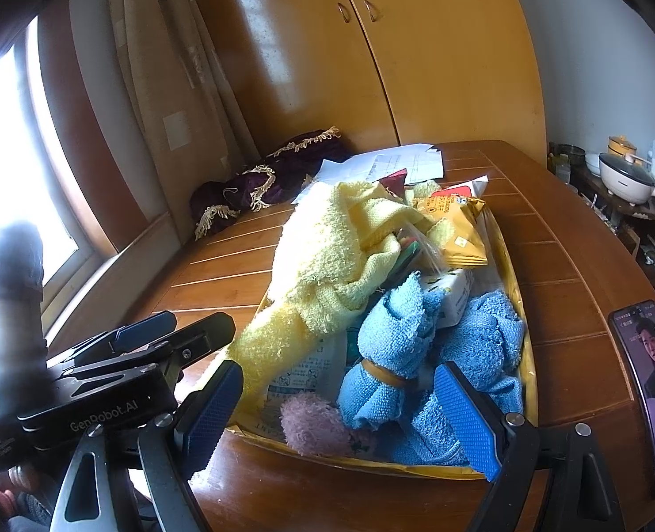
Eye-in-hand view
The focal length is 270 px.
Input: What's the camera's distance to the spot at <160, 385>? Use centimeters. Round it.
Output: Around 8 centimeters.
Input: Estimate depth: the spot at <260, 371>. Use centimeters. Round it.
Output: Around 13 centimeters.
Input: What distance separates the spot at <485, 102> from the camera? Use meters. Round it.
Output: Around 0.51 meters.
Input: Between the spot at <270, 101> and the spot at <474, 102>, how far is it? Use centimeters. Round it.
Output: Around 53 centimeters.
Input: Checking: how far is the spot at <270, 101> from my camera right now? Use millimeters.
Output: Around 647 millimeters.
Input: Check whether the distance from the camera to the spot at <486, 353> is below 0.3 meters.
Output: Yes.
